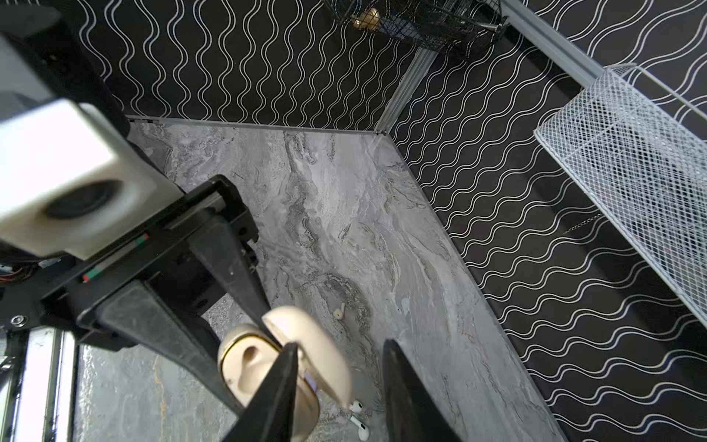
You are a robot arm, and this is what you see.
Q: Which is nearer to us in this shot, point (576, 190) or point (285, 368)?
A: Point (285, 368).
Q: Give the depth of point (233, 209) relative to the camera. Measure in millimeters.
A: Around 159 millimetres.
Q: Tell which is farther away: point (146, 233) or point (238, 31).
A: Point (238, 31).
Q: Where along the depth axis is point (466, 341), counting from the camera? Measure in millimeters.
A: Around 512 millimetres.
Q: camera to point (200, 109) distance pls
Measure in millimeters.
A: Around 573 millimetres.
